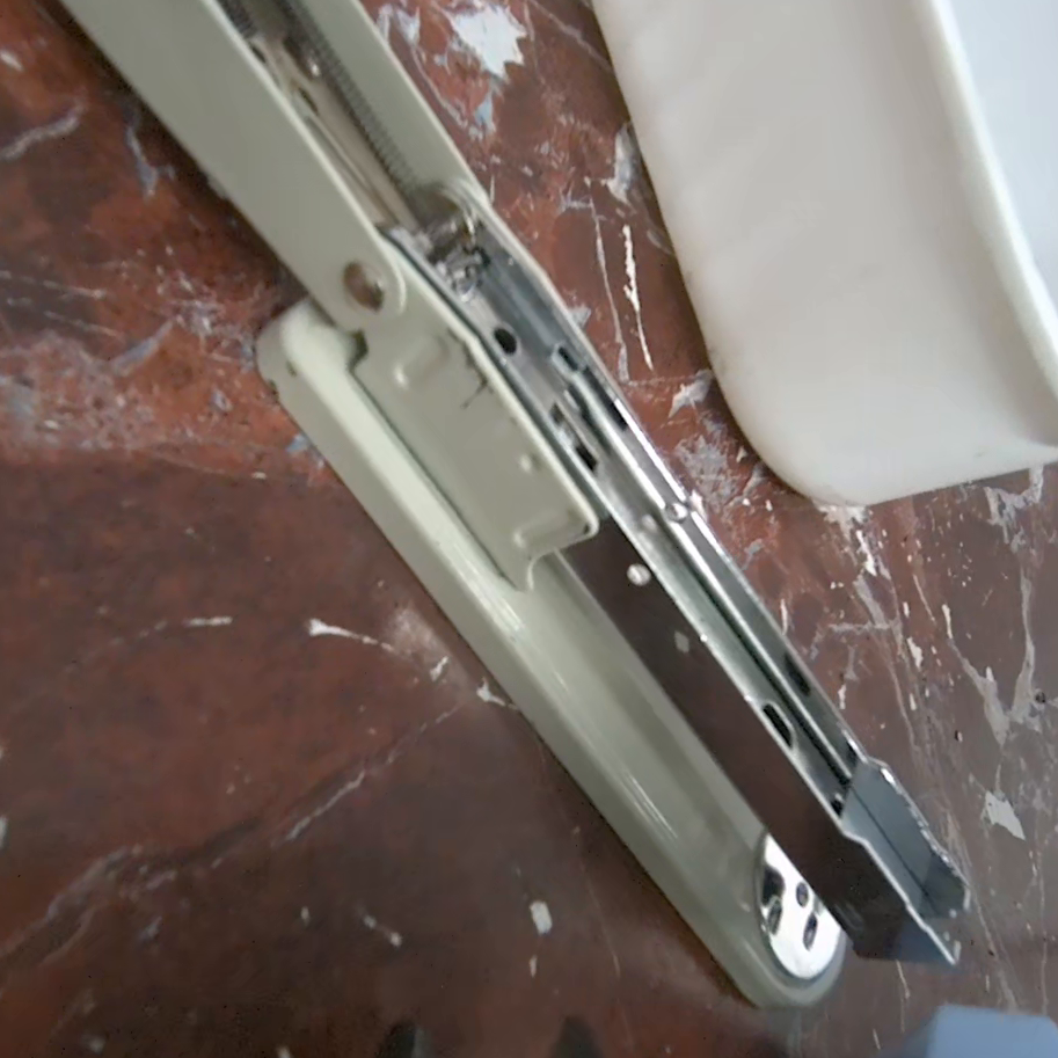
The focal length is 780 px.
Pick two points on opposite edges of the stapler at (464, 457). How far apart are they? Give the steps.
Real span ≈ 3.9 cm
Opposite edges: (372, 521), (600, 364)
Apparent span = √((600 − 372)² + (521 − 364)²) = 277 px
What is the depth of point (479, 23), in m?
0.157
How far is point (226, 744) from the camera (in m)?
0.099
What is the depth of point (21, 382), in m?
0.092
